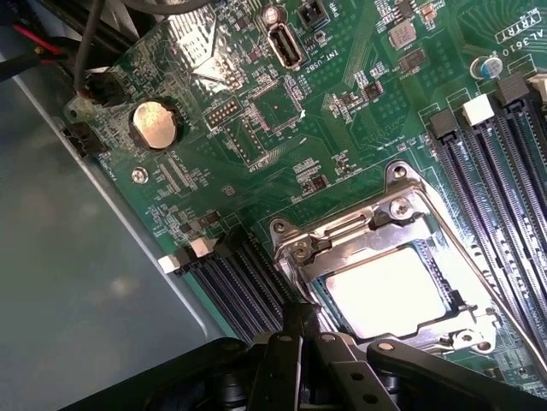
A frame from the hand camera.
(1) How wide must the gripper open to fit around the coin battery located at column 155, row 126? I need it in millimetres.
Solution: 21
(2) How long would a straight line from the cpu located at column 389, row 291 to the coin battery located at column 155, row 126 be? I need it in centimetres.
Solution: 12.3
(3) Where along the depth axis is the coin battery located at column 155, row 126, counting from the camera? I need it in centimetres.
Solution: 14.2
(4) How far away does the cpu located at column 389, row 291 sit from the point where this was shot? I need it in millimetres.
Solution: 146
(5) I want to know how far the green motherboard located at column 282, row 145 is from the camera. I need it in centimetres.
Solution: 13.9
